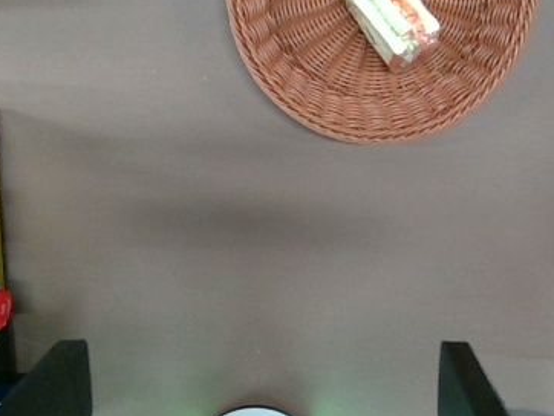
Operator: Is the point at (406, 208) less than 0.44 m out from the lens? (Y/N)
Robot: N
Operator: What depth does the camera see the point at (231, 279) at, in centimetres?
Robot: Maybe 71.0 cm.
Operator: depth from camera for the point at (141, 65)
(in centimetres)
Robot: It's 62.3 cm away.
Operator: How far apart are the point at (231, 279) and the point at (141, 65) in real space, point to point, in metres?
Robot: Roughly 0.265 m in a straight line.
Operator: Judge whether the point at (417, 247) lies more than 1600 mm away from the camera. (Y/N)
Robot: N
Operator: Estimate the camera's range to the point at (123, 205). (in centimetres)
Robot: That's 68.1 cm.
